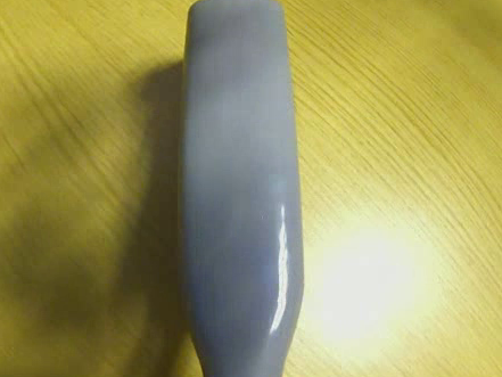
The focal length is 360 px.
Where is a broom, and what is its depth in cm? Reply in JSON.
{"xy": [238, 220], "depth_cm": 9.5}
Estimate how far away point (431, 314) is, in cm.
14.9
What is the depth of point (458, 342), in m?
0.15
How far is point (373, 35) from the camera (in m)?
0.17
